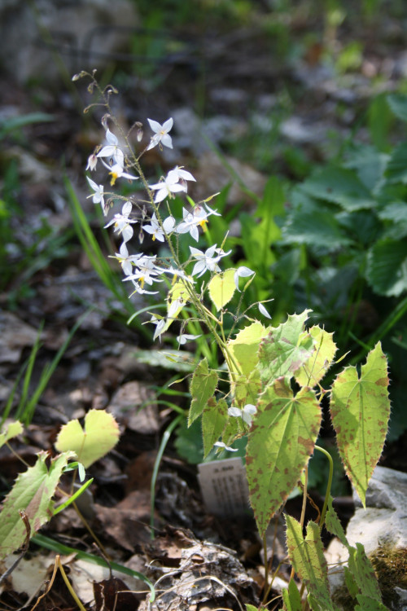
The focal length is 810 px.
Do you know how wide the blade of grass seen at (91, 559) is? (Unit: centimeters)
0.6 centimeters

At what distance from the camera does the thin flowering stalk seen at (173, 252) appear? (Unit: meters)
0.507 meters

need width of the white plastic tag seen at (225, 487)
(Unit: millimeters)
48 millimeters

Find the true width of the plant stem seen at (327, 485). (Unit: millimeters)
3 millimeters

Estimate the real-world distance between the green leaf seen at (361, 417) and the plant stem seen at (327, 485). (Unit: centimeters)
8.8 centimeters

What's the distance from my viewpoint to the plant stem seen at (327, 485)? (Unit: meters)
0.567 meters

